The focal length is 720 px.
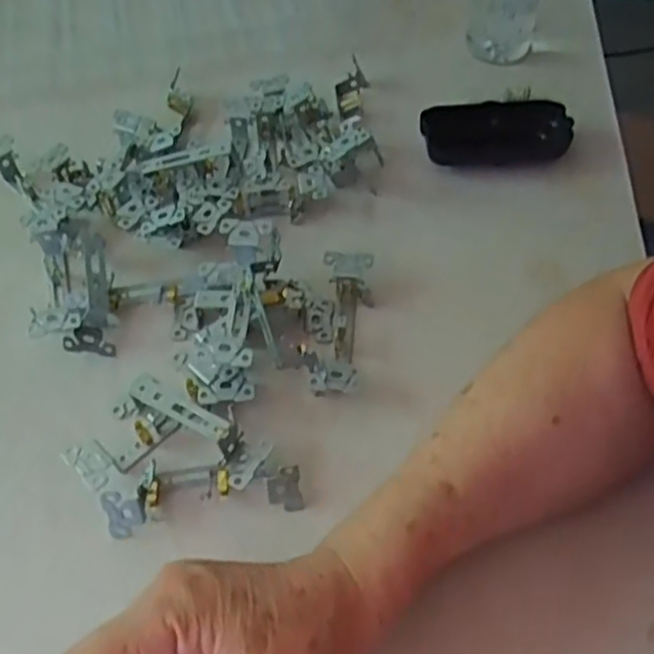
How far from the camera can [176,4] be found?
65.4 centimetres

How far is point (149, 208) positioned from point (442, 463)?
28.4cm

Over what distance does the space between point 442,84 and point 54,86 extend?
0.334 meters

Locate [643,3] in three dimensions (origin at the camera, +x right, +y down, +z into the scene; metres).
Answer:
(1.054, -1.078, 2.444)

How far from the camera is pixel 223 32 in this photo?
2.096ft

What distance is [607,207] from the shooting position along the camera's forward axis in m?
0.536

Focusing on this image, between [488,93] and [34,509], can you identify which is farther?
[488,93]

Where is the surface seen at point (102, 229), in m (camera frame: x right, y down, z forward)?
(-0.162, -0.070, 0.522)

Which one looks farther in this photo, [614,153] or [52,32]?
[52,32]

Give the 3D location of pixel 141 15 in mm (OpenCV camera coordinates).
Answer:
(-168, -281, 654)

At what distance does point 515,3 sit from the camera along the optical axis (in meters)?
0.621

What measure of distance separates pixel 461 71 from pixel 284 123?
0.175 meters

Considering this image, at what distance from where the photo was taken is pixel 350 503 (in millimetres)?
409

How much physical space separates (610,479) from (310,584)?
17.9 cm

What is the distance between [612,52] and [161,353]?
2.254 m

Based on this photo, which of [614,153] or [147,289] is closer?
[147,289]

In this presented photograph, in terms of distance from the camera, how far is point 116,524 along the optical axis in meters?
0.388

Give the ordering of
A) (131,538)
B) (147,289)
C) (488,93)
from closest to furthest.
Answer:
(131,538) < (147,289) < (488,93)

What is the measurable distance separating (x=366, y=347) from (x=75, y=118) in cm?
32.9

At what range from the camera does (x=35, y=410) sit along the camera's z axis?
1.407ft

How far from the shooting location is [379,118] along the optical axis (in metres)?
0.605

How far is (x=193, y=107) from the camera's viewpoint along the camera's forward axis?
59.2cm

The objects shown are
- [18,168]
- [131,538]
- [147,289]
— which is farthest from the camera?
[18,168]
